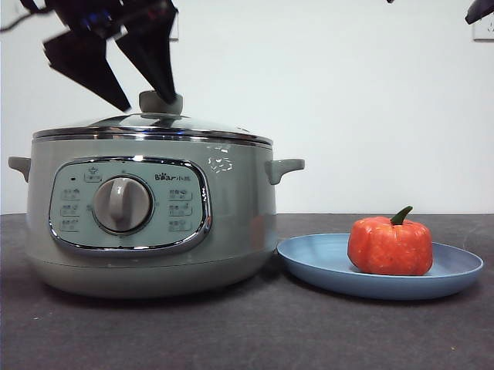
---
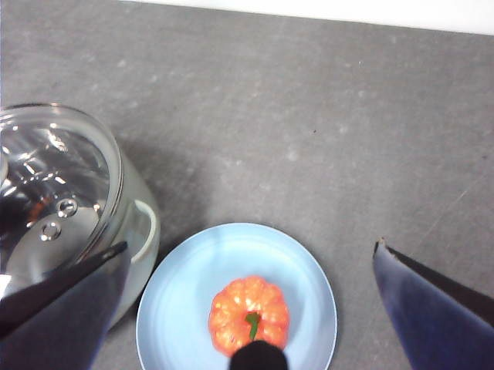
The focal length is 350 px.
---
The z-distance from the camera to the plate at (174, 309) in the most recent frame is 14.7 in.
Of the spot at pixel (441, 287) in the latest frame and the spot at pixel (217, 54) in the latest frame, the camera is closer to the spot at pixel (441, 287) in the latest frame.
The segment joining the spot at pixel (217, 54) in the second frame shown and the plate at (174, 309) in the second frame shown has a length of 17.3 in.
